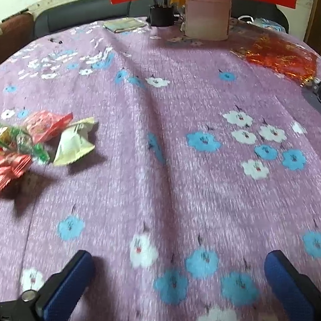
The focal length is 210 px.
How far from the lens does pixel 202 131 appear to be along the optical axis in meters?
0.17

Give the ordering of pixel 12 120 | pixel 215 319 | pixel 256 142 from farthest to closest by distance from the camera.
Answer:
1. pixel 12 120
2. pixel 256 142
3. pixel 215 319

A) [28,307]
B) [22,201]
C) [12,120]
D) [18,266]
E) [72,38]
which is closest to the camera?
[28,307]

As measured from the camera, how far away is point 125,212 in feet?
0.41

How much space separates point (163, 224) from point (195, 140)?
0.08 m

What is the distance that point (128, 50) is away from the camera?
0.30 metres

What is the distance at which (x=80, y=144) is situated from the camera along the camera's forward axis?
0.491ft

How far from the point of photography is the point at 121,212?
127 millimetres

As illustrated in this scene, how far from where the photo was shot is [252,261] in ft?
0.33

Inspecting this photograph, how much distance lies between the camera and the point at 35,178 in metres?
0.15

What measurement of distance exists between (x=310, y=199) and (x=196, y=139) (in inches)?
4.06

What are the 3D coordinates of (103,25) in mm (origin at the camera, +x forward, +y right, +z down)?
(479, -168, -390)

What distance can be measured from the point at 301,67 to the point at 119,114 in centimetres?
27.3

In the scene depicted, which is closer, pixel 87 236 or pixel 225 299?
pixel 225 299

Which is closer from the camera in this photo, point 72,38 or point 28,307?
point 28,307

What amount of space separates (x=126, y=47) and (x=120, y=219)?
304mm

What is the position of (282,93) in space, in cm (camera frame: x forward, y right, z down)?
(21.5, 14.8, -9.1)

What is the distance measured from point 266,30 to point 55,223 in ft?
1.93

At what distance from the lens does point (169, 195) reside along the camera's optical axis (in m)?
0.13

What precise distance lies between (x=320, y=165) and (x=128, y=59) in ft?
0.86

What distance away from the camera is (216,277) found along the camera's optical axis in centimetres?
9.7

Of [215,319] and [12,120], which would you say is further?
[12,120]

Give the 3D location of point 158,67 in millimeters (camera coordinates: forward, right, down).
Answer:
(252, -5, -122)
